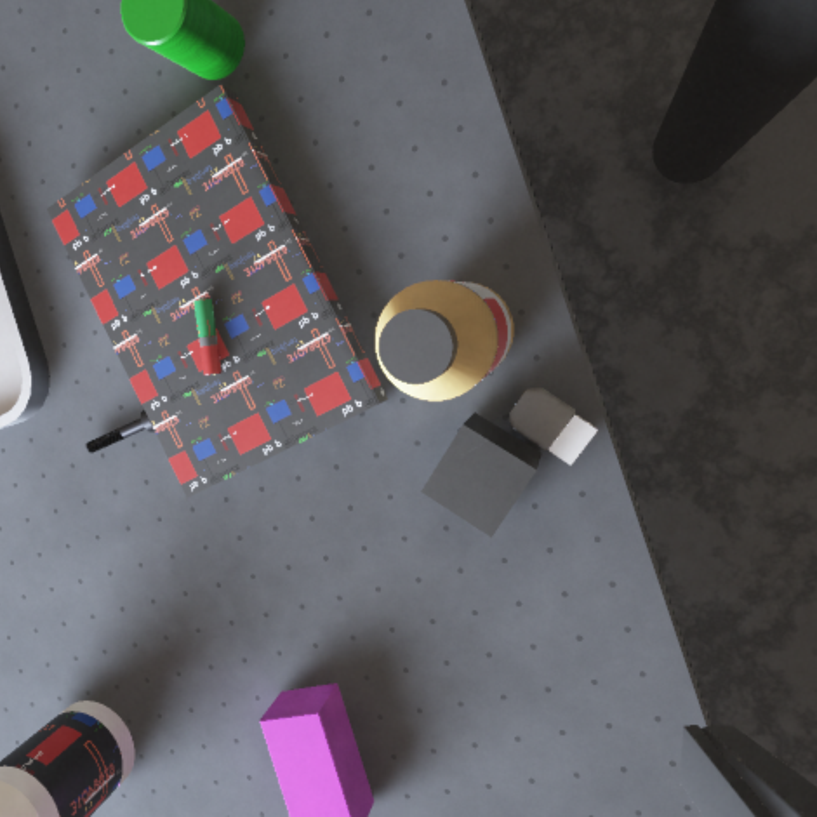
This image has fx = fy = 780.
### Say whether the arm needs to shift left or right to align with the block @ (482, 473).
right

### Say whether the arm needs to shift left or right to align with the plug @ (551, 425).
right

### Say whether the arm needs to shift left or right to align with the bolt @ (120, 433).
left

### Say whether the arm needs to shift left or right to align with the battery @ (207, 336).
left

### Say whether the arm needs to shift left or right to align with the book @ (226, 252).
left

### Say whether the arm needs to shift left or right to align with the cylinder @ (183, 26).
left

